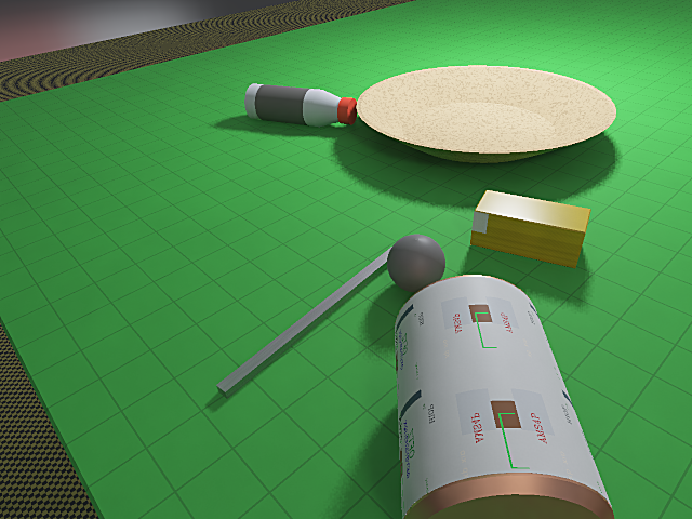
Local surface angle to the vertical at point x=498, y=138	90°
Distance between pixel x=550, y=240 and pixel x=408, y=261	111 mm
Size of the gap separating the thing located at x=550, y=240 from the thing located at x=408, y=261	47 mm
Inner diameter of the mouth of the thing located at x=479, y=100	261 mm
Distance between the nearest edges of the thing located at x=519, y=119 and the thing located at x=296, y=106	6 mm
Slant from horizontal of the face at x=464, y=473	29°
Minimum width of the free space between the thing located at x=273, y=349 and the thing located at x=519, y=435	69 mm
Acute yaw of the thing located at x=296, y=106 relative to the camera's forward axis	64°
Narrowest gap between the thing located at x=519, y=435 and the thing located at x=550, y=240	111 mm
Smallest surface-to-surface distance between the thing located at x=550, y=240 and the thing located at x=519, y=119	58 mm
